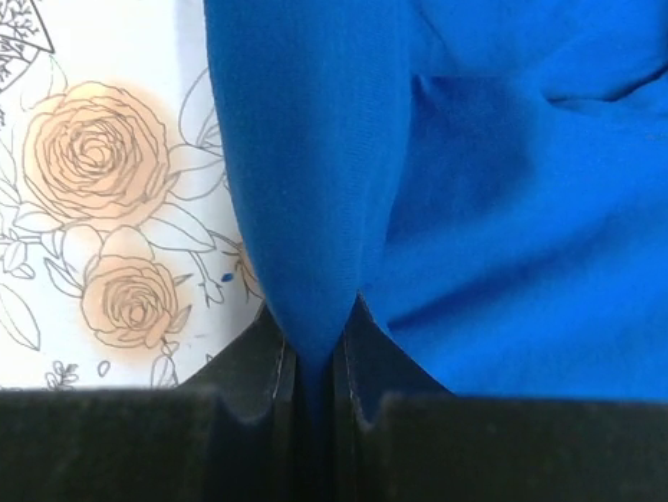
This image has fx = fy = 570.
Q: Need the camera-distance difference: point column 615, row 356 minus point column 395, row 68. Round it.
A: ~1 inch
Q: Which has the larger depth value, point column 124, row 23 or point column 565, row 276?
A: Point column 565, row 276
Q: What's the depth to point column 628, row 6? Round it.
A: ~6 inches
